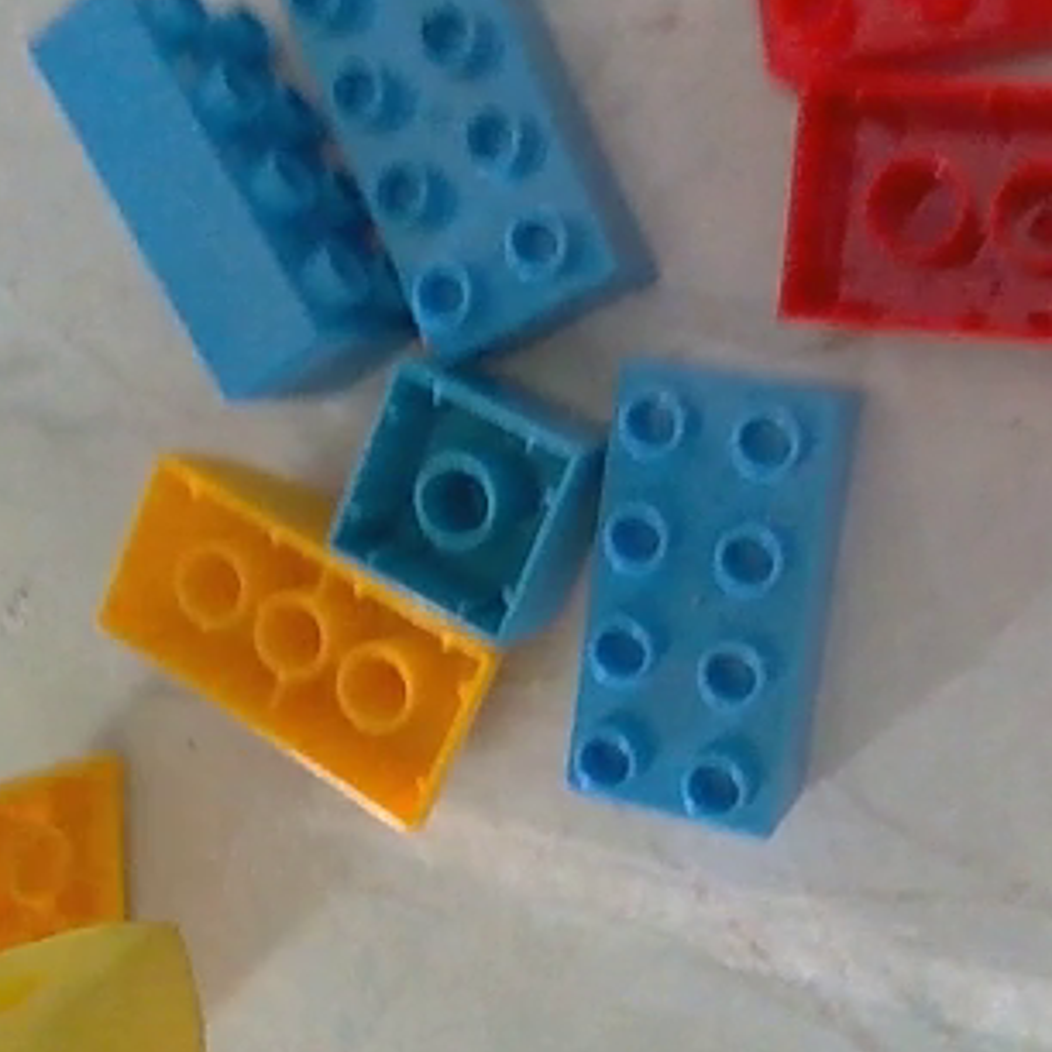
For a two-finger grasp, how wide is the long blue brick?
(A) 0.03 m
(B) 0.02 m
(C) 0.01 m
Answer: (A)
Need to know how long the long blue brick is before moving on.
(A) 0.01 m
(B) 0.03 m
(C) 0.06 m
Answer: (C)
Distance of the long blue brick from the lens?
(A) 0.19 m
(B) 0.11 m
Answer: (A)
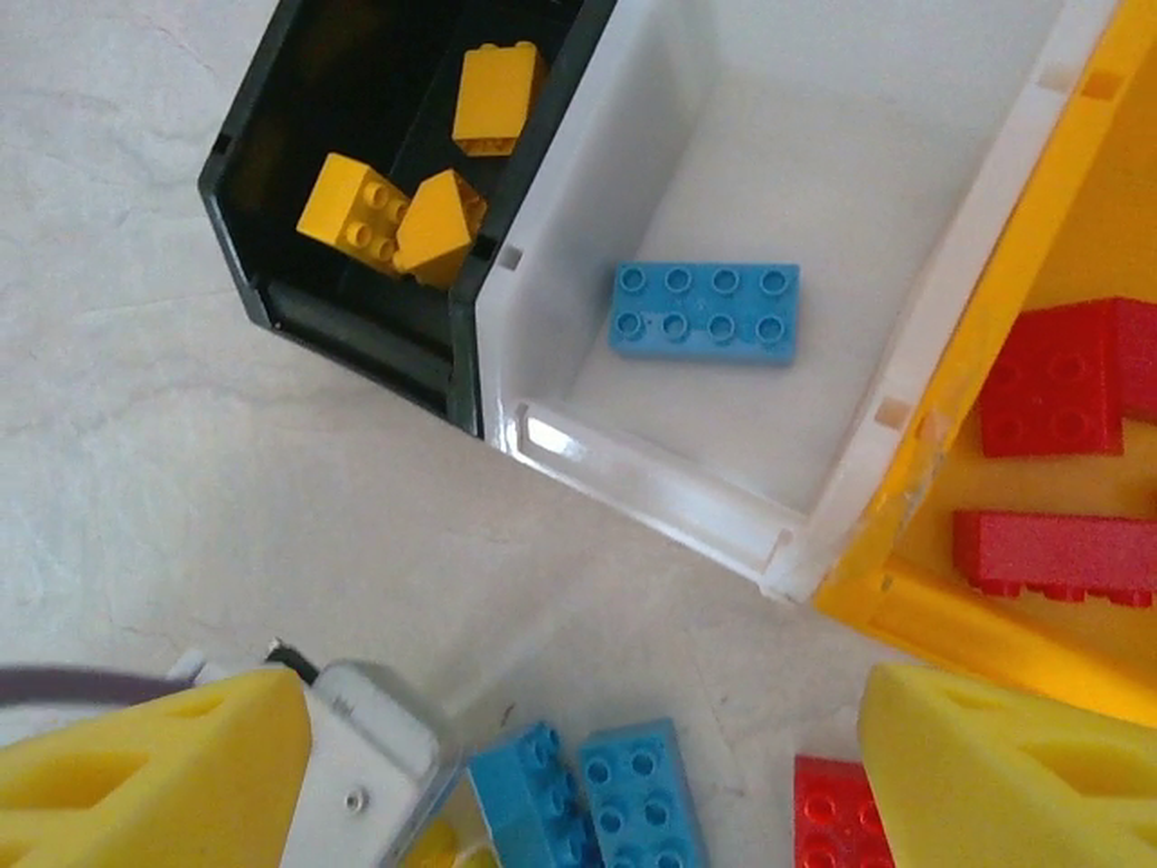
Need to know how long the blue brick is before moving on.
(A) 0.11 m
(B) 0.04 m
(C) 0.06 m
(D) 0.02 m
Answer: (C)
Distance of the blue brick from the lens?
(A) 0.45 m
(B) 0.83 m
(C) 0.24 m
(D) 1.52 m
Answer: (C)
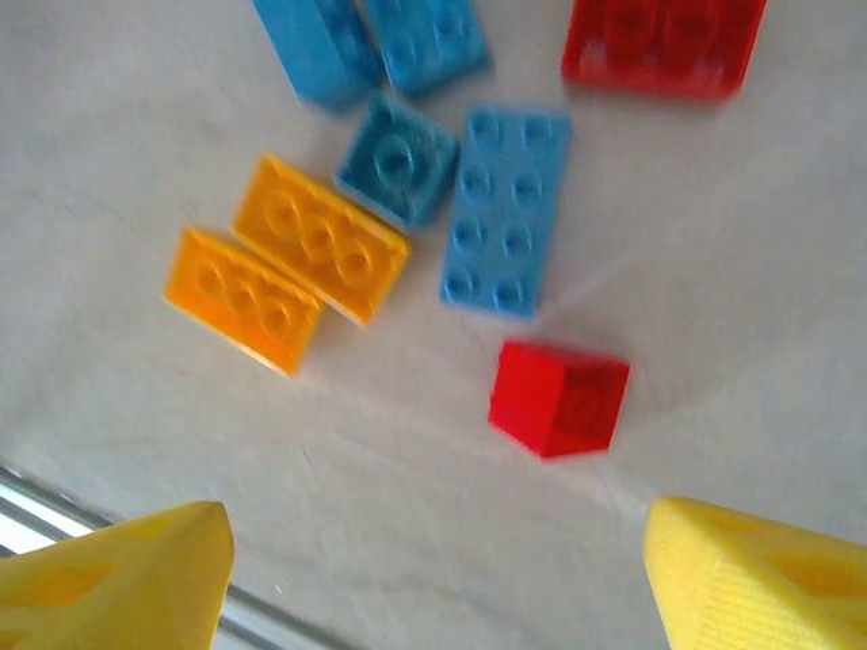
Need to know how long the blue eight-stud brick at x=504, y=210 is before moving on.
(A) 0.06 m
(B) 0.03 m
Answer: (A)
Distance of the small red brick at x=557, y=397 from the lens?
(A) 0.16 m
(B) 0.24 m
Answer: (A)
